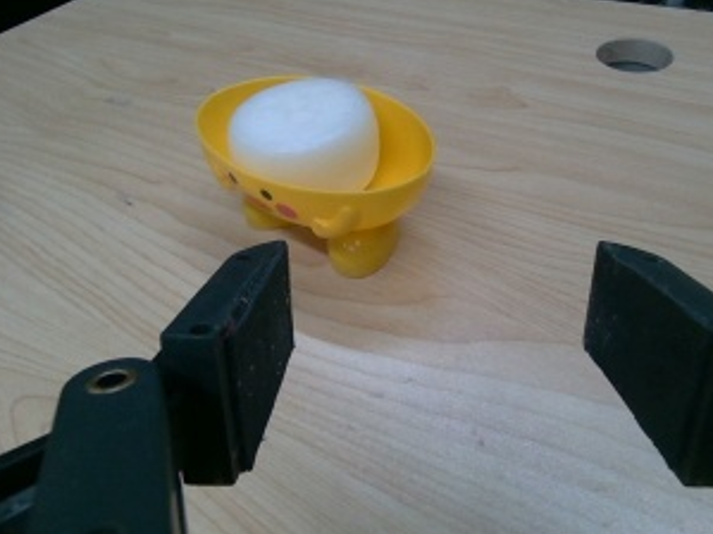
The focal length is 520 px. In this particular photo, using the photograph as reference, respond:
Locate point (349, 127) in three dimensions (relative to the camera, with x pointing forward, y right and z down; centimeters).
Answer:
(21.8, -0.3, -5.9)

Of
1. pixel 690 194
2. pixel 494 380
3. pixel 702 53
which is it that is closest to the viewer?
pixel 494 380

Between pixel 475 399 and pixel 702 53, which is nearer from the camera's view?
pixel 475 399

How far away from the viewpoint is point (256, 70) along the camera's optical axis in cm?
39.6

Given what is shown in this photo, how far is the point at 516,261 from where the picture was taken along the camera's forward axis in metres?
0.233

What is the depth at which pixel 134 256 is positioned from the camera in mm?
274

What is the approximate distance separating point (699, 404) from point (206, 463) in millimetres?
71

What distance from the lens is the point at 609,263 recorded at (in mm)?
93

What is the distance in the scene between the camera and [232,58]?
0.417 metres

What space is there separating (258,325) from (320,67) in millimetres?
339

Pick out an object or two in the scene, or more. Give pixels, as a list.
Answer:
- yellow bowl [375, 187]

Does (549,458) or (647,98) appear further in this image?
(647,98)

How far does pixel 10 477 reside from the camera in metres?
0.067

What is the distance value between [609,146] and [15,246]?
0.331 meters

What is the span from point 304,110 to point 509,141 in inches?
5.13

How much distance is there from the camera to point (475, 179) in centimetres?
27.4

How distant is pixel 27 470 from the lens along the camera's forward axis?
6.7 centimetres

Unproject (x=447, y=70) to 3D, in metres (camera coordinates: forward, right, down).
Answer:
(0.358, 0.064, -0.138)
